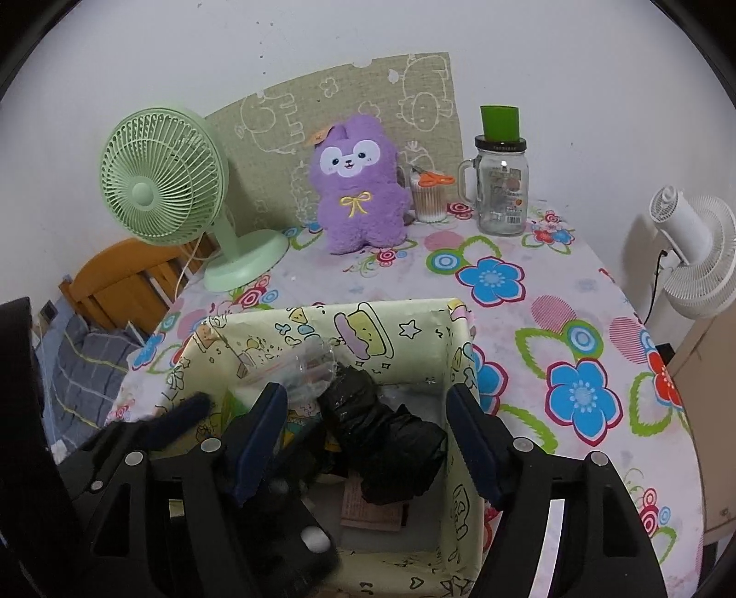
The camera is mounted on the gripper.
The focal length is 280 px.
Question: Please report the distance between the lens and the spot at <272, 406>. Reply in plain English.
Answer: The camera sees the spot at <272, 406> at a depth of 95 mm.

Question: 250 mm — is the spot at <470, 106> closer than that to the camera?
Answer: No.

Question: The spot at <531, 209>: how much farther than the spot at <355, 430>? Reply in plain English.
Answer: Seen from the camera, the spot at <531, 209> lies further off than the spot at <355, 430> by about 249 mm.

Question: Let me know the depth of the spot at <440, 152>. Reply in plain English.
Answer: The spot at <440, 152> appears at a camera distance of 418 mm.

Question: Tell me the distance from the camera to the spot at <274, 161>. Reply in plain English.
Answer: Along the camera's viewing axis, the spot at <274, 161> is 448 mm out.

